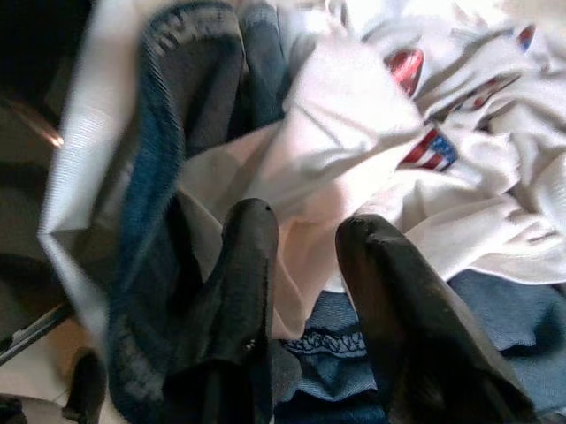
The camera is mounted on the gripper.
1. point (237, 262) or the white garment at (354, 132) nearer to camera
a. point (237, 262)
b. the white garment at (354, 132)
a
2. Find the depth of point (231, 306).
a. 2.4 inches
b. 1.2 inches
a
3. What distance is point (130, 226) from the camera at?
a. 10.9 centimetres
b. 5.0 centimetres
a
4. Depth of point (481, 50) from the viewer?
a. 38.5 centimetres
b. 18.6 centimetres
b
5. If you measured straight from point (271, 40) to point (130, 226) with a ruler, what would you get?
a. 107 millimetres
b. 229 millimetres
a
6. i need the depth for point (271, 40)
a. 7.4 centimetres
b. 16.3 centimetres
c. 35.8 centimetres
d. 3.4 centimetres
b
